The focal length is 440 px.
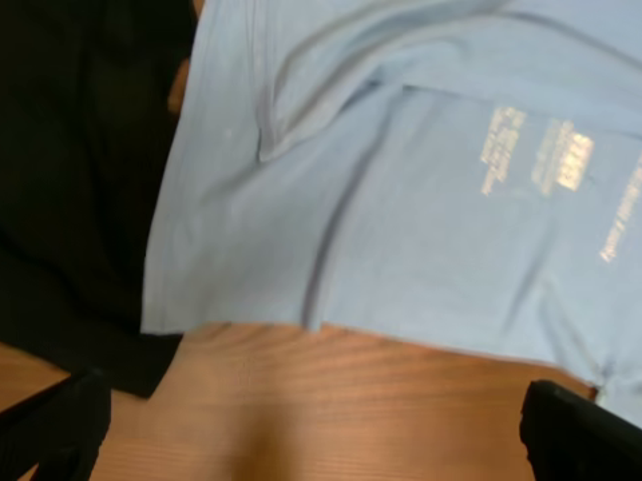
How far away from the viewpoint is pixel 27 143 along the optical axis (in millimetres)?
279

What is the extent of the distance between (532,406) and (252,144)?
0.876 ft

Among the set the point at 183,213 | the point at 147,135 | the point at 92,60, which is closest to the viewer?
the point at 92,60

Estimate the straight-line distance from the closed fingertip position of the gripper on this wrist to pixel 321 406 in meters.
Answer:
0.29

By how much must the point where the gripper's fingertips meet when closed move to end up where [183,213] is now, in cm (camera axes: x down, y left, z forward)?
(-5.4, 9.7, 21.7)

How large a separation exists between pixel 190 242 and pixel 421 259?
0.18 meters

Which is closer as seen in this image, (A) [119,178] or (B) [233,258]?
(A) [119,178]

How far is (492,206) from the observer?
1.131ft

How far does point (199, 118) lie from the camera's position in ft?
1.02

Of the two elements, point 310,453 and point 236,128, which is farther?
point 310,453

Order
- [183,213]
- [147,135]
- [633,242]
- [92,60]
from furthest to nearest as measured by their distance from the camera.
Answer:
[633,242] → [183,213] → [147,135] → [92,60]

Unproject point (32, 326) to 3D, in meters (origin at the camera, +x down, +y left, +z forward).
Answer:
(0.064, 0.214, 0.318)

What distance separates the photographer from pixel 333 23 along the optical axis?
0.31m

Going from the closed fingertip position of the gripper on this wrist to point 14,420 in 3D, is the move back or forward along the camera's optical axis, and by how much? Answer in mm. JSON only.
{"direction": "back", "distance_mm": 27}

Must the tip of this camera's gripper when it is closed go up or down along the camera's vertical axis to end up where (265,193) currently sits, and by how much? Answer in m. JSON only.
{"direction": "up", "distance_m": 0.070}

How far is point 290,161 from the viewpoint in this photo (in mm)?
323

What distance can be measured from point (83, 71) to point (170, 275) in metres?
0.14

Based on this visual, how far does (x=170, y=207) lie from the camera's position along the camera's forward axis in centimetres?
30.8

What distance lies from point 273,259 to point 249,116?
0.11 m

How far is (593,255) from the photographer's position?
36.2cm

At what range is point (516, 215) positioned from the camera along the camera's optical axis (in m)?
0.35

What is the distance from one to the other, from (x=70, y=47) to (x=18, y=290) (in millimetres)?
175

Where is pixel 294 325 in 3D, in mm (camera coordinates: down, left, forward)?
(69, 21, 352)

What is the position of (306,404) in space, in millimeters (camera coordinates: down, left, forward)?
(139, 12, 368)

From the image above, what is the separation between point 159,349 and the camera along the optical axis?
13.18 inches

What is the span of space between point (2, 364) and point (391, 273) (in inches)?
12.33
